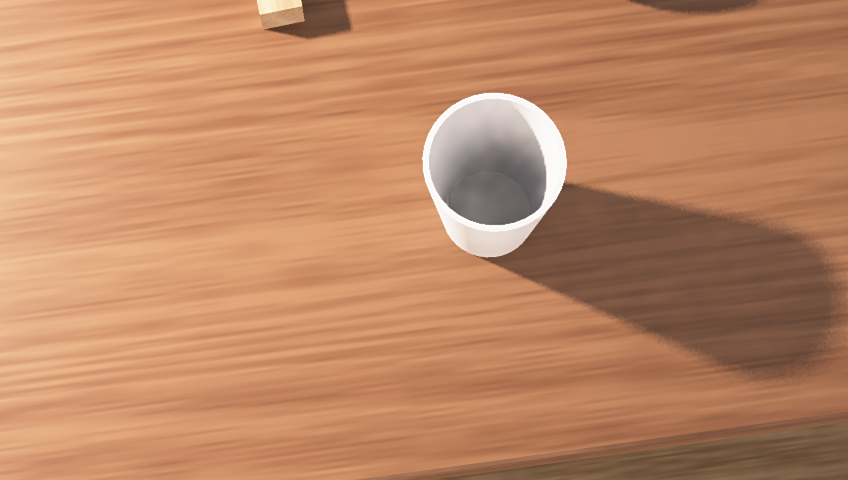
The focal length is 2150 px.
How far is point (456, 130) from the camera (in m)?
1.11
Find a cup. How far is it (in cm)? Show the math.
Pixel: (493, 171)
Edges: (445, 227), (536, 106)
Span in the image = √((536 − 445)² + (227 − 106)²) = 151 px
True span ≈ 8.0 cm
Distance from the camera = focal length × true span ÷ span in the image = 2150 × 8.0 ÷ 151 = 113.9 cm
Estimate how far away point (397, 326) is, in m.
1.16
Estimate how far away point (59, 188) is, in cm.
117.8
